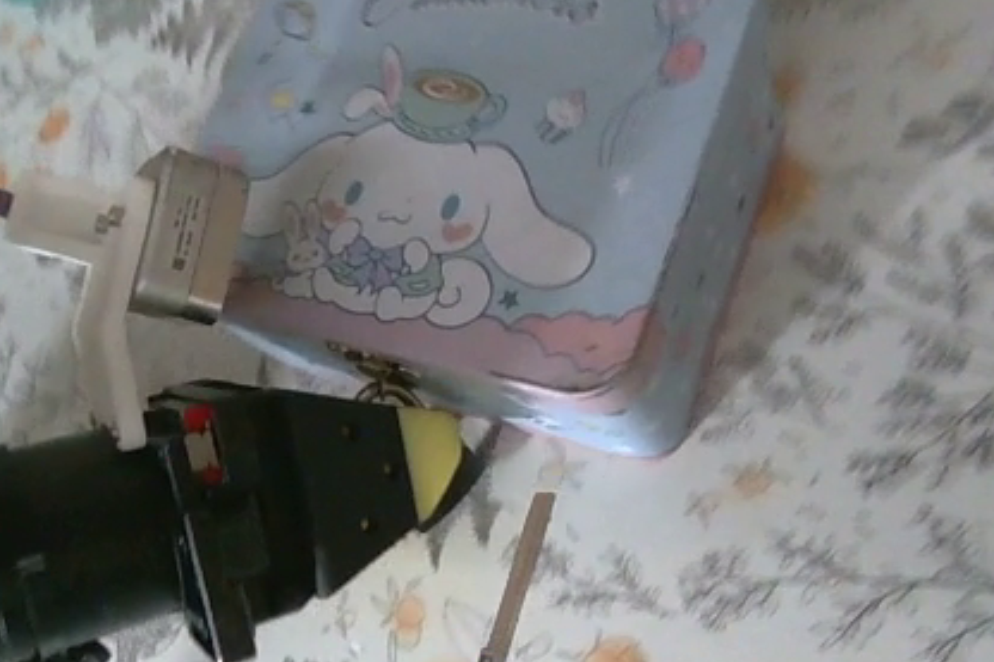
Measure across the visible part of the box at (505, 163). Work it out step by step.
Real span: about 17.8 cm
Endpoints: (221, 89), (748, 227)
Span in the image = sqrt((748 - 221)^2 + (227 - 89)^2) = 545 px
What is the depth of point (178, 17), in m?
0.46
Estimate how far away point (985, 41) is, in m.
0.29
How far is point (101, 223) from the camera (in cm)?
24.6
